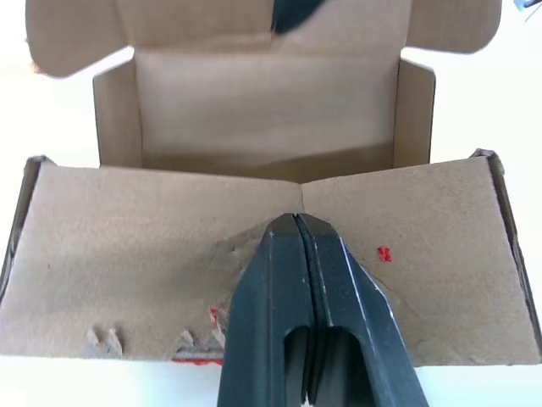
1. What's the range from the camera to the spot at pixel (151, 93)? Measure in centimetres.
19.7
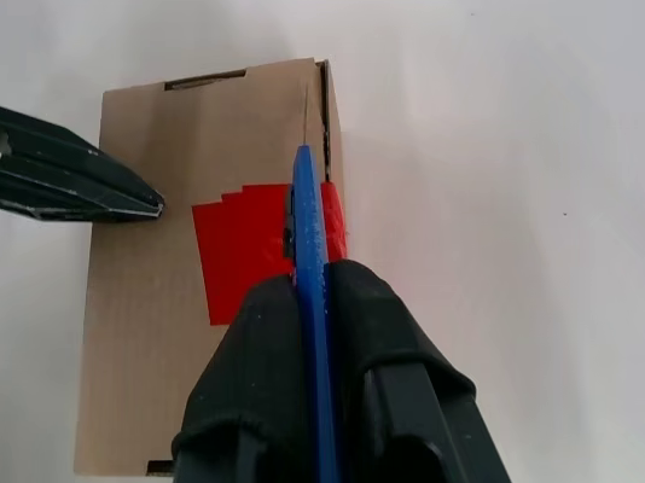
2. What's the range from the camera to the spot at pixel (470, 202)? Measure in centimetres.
21.6
